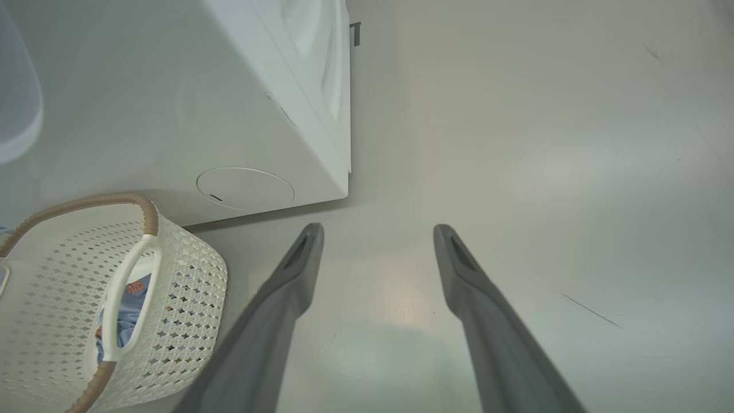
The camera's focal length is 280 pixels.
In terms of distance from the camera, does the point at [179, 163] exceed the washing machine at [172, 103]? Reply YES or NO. YES
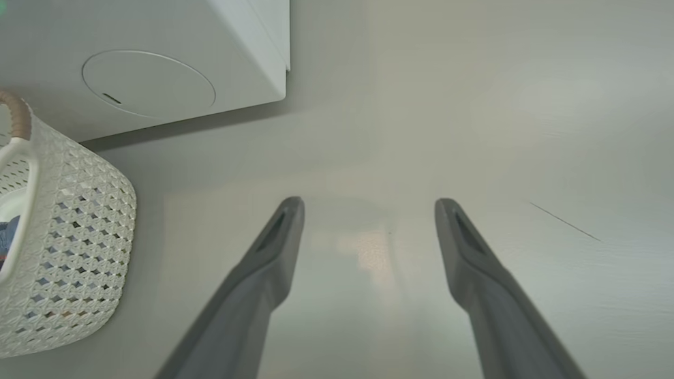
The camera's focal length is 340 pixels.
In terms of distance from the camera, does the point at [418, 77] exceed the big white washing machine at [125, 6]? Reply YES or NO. YES
